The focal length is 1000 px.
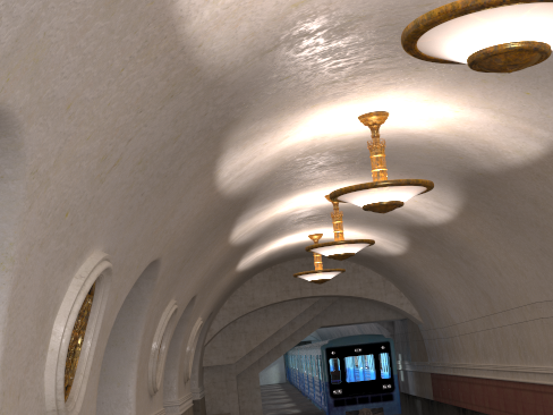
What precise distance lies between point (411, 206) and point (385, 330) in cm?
1627

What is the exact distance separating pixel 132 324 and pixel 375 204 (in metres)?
3.18

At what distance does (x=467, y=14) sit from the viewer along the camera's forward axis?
175 inches

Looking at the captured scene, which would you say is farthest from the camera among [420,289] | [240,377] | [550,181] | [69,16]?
[240,377]

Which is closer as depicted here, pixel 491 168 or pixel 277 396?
pixel 491 168

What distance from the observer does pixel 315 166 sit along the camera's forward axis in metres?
11.8

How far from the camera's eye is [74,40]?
409 cm

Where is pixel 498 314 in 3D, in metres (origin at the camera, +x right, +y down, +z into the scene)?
(3.68, 1.78, 16.48)

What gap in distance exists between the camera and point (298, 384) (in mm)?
48388

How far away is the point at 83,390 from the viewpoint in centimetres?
716

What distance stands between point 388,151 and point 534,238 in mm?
2426

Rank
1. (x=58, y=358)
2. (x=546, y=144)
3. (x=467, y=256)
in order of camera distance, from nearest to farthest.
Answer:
(x=58, y=358)
(x=546, y=144)
(x=467, y=256)

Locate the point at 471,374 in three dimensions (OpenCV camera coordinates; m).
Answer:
(3.87, 3.30, 19.58)

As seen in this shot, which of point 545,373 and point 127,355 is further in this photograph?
point 545,373

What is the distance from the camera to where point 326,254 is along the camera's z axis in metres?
14.2

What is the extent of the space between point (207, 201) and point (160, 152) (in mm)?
3280

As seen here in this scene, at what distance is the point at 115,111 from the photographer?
5.25 meters

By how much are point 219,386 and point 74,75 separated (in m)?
21.3

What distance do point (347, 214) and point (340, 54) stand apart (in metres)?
9.44

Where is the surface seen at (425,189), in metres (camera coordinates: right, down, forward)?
(1.43, -0.17, 9.58)

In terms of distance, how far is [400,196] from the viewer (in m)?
9.36

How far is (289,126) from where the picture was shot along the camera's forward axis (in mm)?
9158

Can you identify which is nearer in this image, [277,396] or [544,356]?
[544,356]
